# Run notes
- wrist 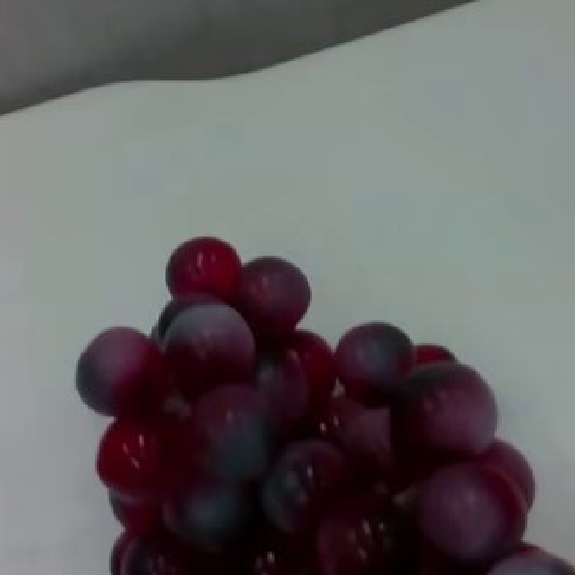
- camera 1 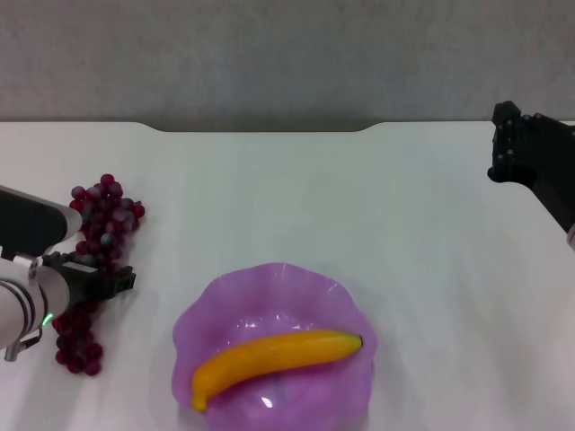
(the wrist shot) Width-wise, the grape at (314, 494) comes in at 12 millimeters.
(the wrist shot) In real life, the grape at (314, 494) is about 18 millimeters long.
